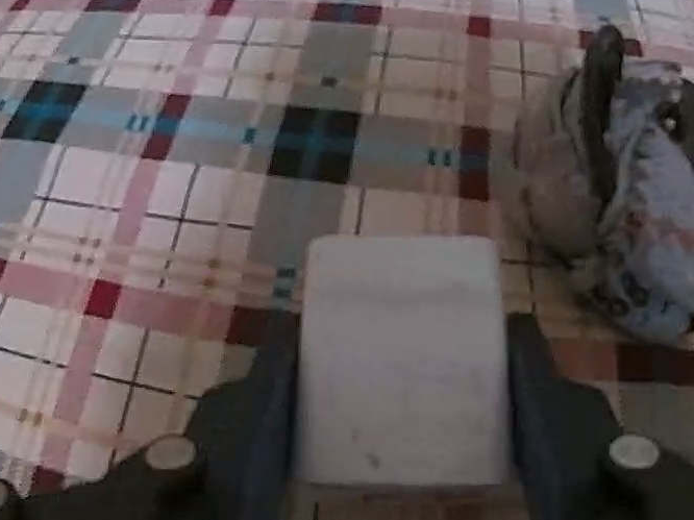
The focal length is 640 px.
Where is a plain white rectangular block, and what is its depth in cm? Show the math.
Position in the image: (404, 394)
Opposite edges: (300, 362), (505, 362)
Size in pixels = 505 - 300 = 205 px
Physical size: about 3.5 cm
Depth = focal length * physical size / size in pixels = 640 * 3.5 / 205 = 10.9 cm
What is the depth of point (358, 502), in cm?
10.9
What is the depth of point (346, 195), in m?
0.16
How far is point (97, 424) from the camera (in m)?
0.12
